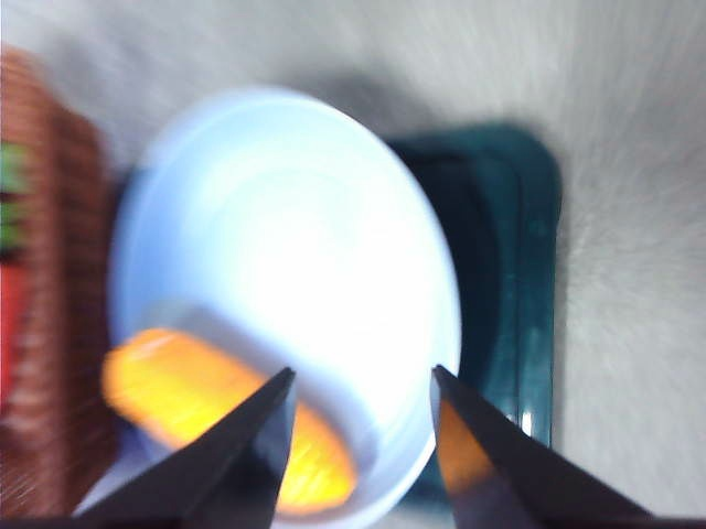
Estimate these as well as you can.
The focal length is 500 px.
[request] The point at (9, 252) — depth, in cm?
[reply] 34.2
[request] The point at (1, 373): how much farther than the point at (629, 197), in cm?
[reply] 18.8
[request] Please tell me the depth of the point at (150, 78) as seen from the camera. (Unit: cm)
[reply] 31.0
